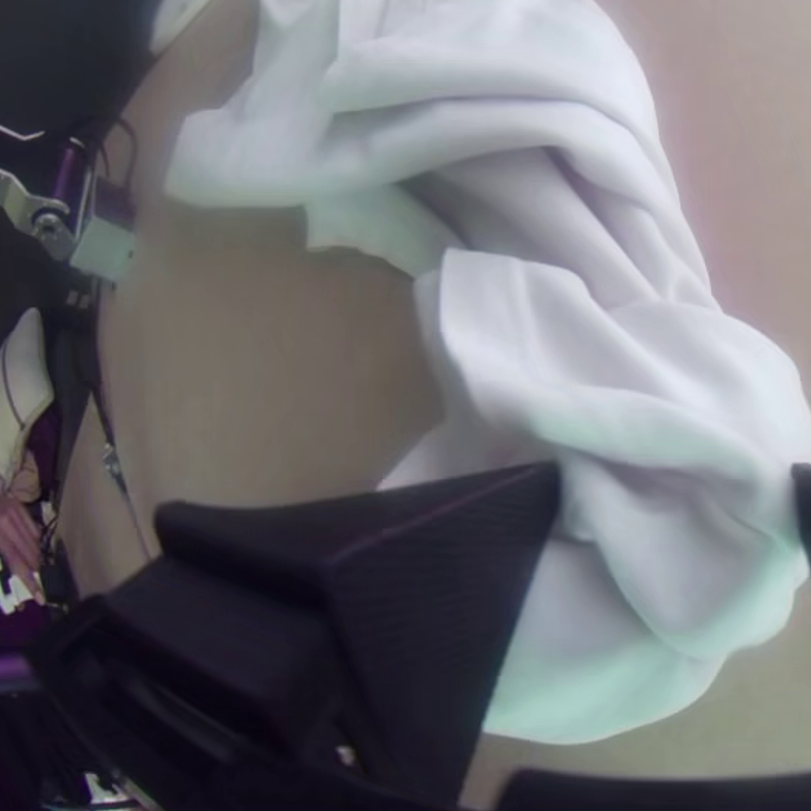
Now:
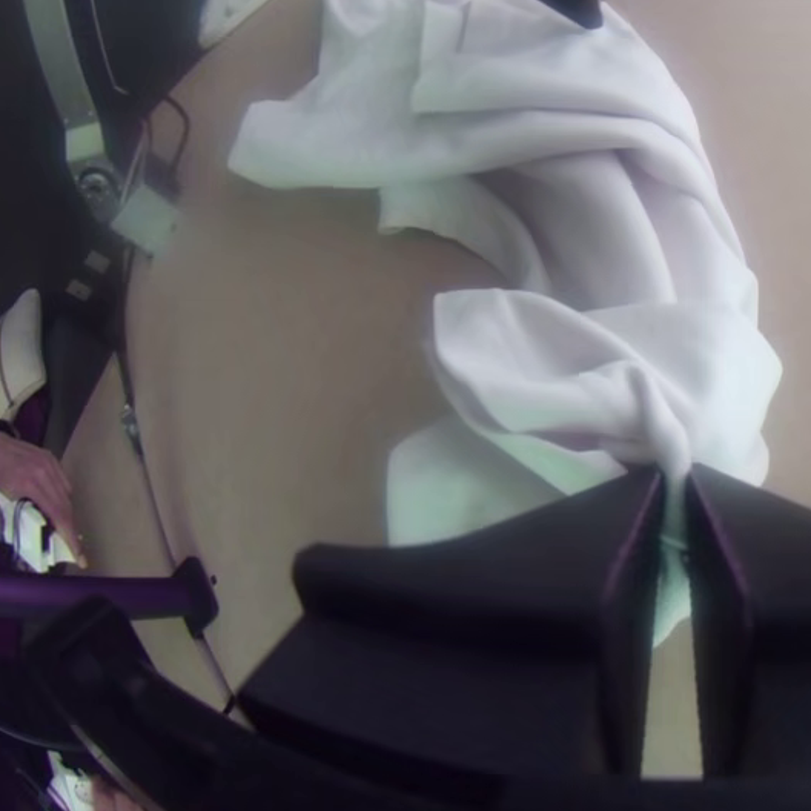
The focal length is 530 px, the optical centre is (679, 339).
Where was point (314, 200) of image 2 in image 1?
[251, 216]
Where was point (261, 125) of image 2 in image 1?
[194, 139]
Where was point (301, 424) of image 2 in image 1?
[259, 466]
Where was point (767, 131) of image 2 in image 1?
[743, 93]
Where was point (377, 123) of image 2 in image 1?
[290, 132]
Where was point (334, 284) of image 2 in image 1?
[274, 312]
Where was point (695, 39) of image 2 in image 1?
out of view
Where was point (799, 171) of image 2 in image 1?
[784, 141]
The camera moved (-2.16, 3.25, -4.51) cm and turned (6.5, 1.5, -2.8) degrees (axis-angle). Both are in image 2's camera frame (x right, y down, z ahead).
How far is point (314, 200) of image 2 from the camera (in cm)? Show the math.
In image 1: (251, 216)
Lens distortion: too large to triangulate
Estimated depth ≈ 28.9 cm
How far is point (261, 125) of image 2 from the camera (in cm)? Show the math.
In image 1: (194, 139)
Lens distortion: too large to triangulate
Estimated depth ≈ 26.9 cm
